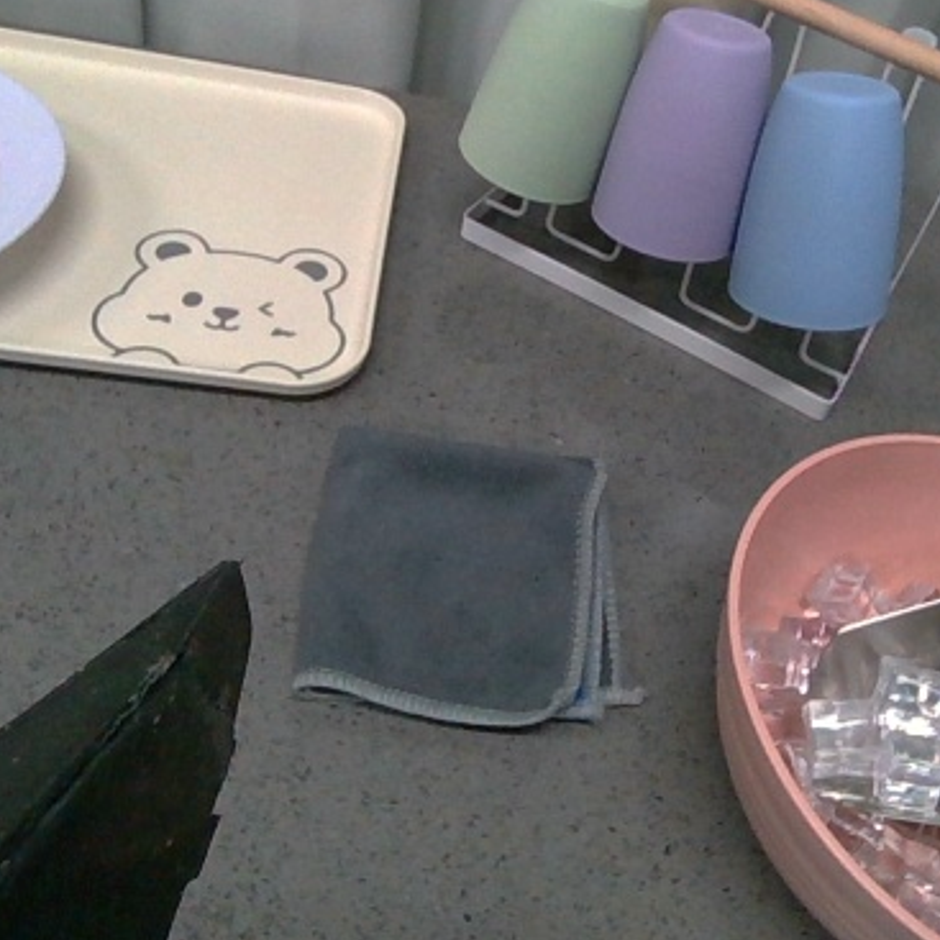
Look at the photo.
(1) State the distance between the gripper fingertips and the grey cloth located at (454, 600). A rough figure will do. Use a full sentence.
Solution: The separation between the fingertips and the grey cloth located at (454, 600) measures 315 mm.
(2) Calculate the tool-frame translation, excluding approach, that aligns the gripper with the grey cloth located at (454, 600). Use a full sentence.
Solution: Aligning the claw with the grey cloth located at (454, 600) in the gripper's own frame takes 53 mm to the left and 214 mm down.
